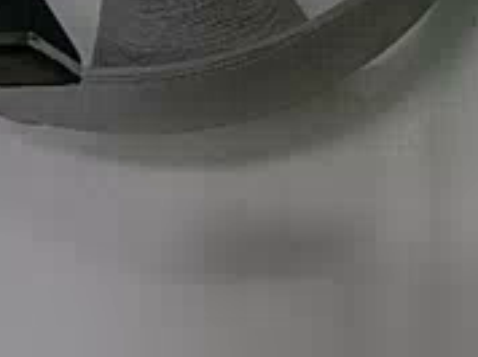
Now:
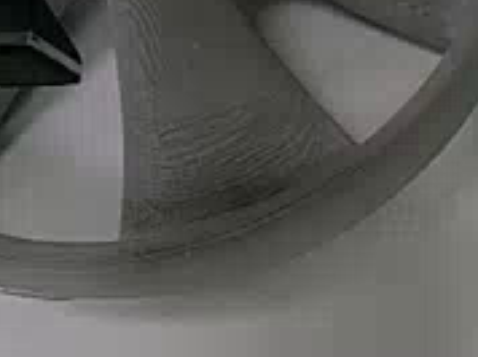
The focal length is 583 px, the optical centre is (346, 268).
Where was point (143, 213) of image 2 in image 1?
[111, 57]
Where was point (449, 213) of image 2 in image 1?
[389, 106]
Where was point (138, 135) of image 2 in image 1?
out of view
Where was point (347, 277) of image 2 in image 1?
[289, 148]
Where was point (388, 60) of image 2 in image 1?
out of view
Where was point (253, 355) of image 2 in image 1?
[193, 204]
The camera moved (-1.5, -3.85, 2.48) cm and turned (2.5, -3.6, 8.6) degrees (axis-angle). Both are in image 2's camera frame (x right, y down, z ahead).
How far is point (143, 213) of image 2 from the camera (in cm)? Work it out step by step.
In image 1: (111, 57)
Lens distortion: small
Corrected for the turn = (111, 57) rotated by (-2.5, 3.6, -8.6) degrees = (130, 123)
Parallax in y = 123 − 213 = -90 px
Pixels from centre = 123 − 268 = -145 px
Depth = (focal length × move down − pixels from centre × move ahead) ÷ parallax = (583 × (-3.85) − (-145) × 2.48) ÷ (-90) = (-2244.55 − (-359.6)) ÷ (-90) = -1884.95 ÷ (-90) = 20.9 cm
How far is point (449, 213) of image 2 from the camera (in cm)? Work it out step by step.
In image 1: (389, 106)
Lens distortion: small
Corrected for the turn = (389, 106) rotated by (-2.5, 3.6, -8.6) degrees = (402, 125)
Parallax in y = 125 − 213 = -88 px
Pixels from centre = 125 − 268 = -143 px
Depth = (focal length × move down − pixels from centre × move ahead) ÷ parallax = (583 × (-3.85) − (-143) × 2.48) ÷ (-88) = (-2244.55 − (-354.64)) ÷ (-88) = -1889.91 ÷ (-88) = 21.5 cm
